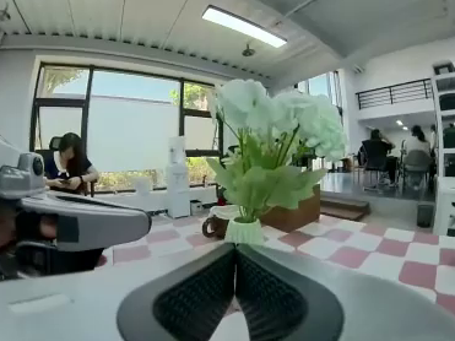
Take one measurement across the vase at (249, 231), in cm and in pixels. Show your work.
True size ≈ 4.2 cm
Edge pixels: (226, 230), (262, 232)
Size in the image = sqrt((262 - 226)^2 + (232 - 230)^2) = 36 px
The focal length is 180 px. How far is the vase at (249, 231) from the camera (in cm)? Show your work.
Distance from the camera = focal length * true size / size in the image = 180 * 4.2 / 36 = 21.0 cm
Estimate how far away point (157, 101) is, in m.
3.29
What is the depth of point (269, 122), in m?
0.17
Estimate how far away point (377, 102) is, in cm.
496.7
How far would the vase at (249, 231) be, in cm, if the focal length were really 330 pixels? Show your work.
Distance from the camera = focal length * true size / size in the image = 330 * 4.2 / 36 = 38.5 cm
